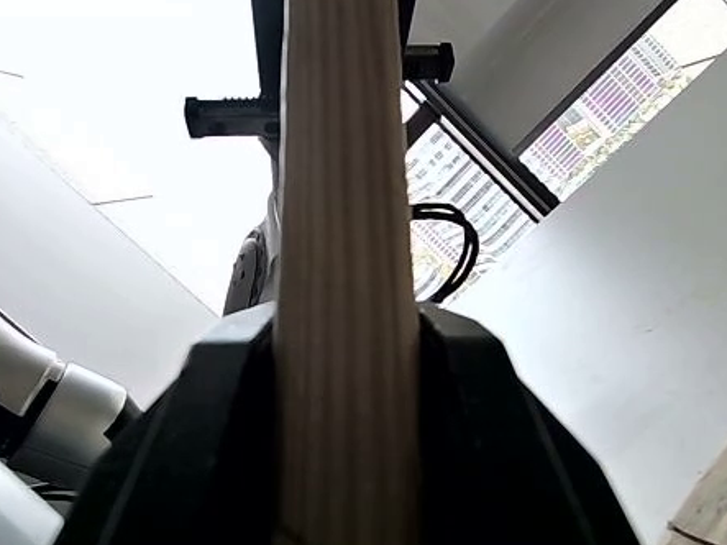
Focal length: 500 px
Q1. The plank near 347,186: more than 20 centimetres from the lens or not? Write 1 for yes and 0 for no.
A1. 0

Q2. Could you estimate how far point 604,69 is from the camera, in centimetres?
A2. approx. 143.8 centimetres

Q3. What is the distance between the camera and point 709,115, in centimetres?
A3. approx. 42.7 centimetres

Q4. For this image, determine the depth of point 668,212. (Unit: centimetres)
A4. approx. 36.0 centimetres

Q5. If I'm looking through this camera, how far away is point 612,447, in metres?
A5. approx. 0.235 metres

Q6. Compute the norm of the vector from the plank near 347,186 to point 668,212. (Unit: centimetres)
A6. approx. 35.3 centimetres

